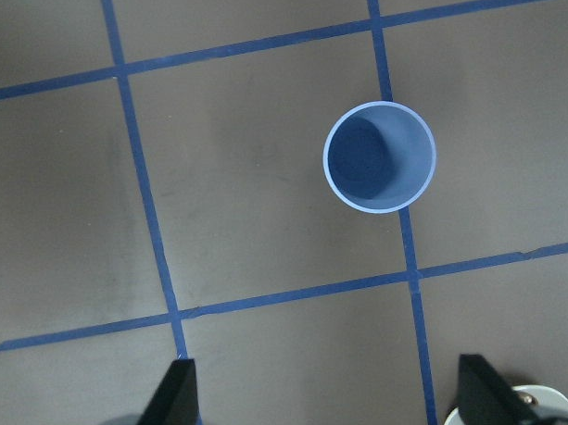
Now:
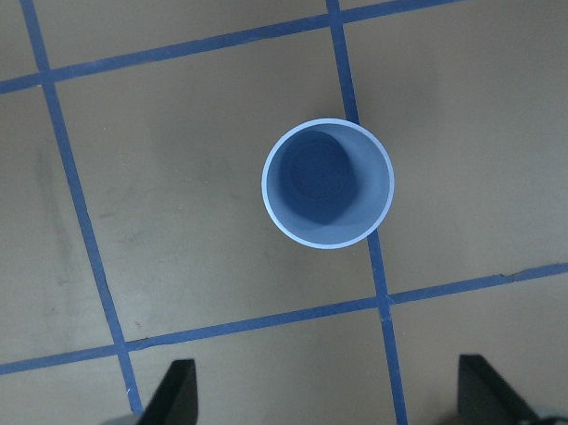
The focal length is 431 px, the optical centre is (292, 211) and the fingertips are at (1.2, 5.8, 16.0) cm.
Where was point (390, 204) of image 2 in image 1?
[431, 178]
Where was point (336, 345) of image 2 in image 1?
[369, 316]
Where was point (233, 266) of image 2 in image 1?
[278, 241]
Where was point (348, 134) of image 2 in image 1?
[392, 118]
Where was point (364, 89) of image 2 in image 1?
[399, 84]
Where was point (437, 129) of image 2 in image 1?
[463, 120]
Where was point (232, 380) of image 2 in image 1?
[274, 347]
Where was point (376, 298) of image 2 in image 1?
[406, 272]
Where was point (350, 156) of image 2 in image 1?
[388, 142]
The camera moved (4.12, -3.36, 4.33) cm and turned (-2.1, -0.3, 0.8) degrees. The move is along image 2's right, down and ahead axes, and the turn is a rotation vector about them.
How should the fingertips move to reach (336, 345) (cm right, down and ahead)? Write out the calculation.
In image 1: (369, 316)
Lens distortion: small
Corrected for the turn = (369, 316) rotated by (2.1, 0.3, -0.8) degrees = (372, 298)
Parallax in y = 298 - 345 = -47 px
Pixels from centre = 298 - 211 = 87 px
Depth = (focal length * move down - pixels from centre * move ahead) / parallax = (431 * (-3.36) - 87 * 4.33) / (-47) = (-1448.16 - 376.71) / (-47) = -1824.87 / (-47) = 38.8 cm
Right of the camera = (x - centre x) * depth / focal length = (336 - 292) * 38.8 / 431 = 4.0 cm
Down from the camera = (y - centre y) * depth / focal length = (345 - 211) * 38.8 / 431 = 12.1 cm
Offset = (right, down, depth) - fingertips = (4.0, 12.1, 38.8) - (1.2, 5.8, 16.0) = (2.8, 6.3, 22.8) cm
Would the fingertips close on that exact spot? no
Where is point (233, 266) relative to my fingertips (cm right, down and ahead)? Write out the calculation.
In image 1: (278, 241)
Lens distortion: small
Corrected for the turn = (278, 241) rotated by (2.1, 0.3, -0.8) degrees = (281, 225)
Parallax in x = 281 - 233 = 48 px
Pixels from centre = 281 - 292 = -11 px
Depth = (focal length * move right - pixels from centre * move ahead) / parallax = (431 * 4.12 - (-11) * 4.33) / 48 = (1775.72 - (-47.63)) / 48 = 1823.35 / 48 = 38.0 cm
Right of the camera = (x - centre x) * depth / focal length = (233 - 292) * 38.0 / 431 = -5.2 cm
Down from the camera = (y - centre y) * depth / focal length = (266 - 211) * 38.0 / 431 = 4.8 cm
Offset = (right, down, depth) - fingertips = (-5.2, 4.8, 38.0) - (1.2, 5.8, 16.0) = (-6.4, -1.0, 22.0) cm
Would the fingertips close on that exact spot? no
